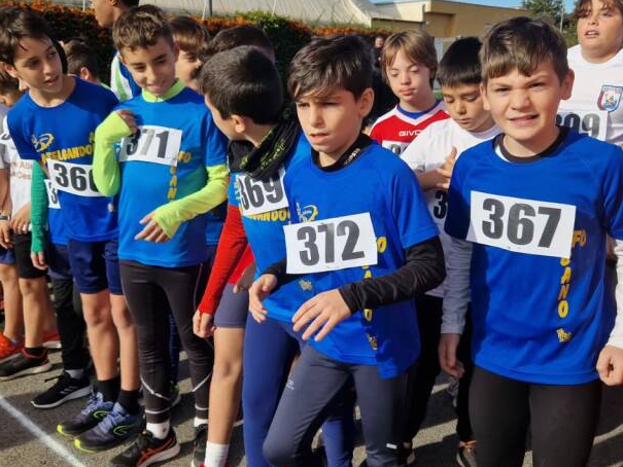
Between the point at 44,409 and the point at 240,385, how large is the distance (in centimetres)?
155

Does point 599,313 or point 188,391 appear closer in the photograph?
point 599,313

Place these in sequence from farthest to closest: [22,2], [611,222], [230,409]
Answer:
[22,2], [230,409], [611,222]

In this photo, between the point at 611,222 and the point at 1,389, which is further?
the point at 1,389

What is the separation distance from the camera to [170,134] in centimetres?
278

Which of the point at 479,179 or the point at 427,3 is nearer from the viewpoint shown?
the point at 479,179

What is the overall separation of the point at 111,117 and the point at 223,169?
0.57m

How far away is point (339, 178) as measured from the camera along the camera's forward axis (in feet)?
6.50

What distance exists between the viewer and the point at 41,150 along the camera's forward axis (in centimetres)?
319

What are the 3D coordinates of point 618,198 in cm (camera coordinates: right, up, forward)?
(92, 11, 183)

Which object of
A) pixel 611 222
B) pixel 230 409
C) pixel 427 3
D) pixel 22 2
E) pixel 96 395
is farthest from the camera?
pixel 427 3

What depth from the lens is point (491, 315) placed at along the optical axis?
6.60ft

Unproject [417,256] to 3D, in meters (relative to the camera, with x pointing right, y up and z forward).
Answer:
(0.33, -0.07, 1.88)

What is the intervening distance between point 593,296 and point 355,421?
6.36 feet

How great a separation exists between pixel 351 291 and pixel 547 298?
628mm

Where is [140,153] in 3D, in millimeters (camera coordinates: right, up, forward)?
(-792, 370, 2826)

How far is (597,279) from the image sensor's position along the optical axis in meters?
1.92

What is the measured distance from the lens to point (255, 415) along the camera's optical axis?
244 centimetres

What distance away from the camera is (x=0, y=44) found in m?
3.04

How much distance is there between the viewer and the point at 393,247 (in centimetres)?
196

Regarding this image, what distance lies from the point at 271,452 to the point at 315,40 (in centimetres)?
143

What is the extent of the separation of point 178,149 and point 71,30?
49.7 feet

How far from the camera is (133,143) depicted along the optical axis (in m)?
2.86
